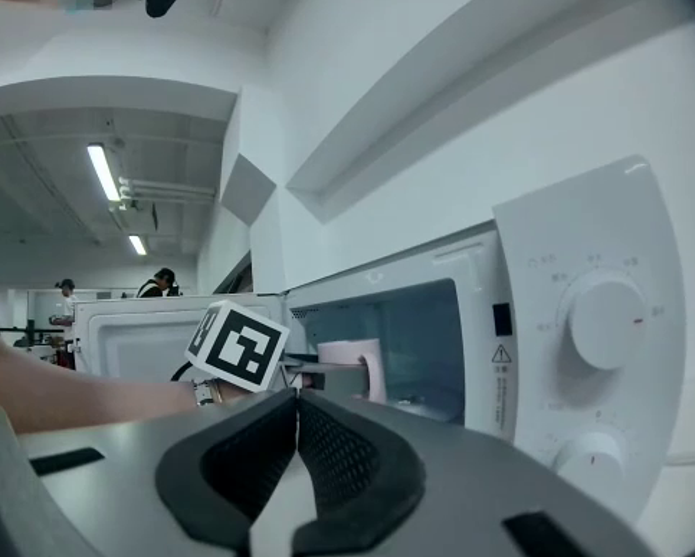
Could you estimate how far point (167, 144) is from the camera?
180.6 centimetres
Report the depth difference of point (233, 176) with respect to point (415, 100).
30.9 centimetres
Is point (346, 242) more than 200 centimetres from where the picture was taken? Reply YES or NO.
NO
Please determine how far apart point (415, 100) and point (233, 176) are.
74.3 centimetres
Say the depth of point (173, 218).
314.4 centimetres
